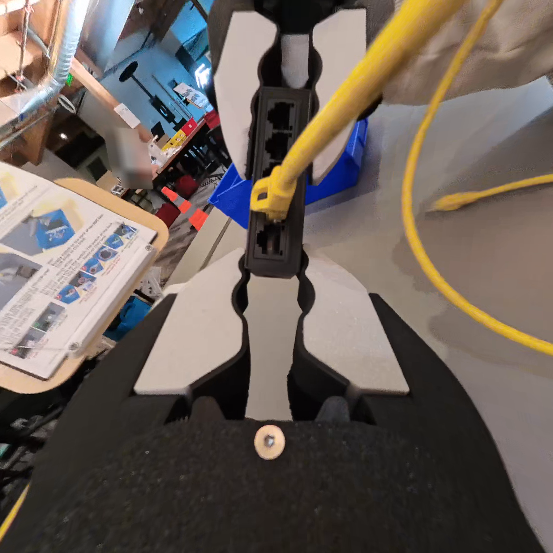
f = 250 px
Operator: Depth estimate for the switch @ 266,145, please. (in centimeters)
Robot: About 10.7 cm.
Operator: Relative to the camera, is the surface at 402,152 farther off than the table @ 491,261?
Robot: Yes.
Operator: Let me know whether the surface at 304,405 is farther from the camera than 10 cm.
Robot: Yes.
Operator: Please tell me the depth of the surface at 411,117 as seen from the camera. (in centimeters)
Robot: 41.1 cm, roughly.
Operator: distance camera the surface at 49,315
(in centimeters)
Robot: Its depth is about 38.1 cm.
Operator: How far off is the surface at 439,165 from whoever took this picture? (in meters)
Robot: Roughly 0.308 m.
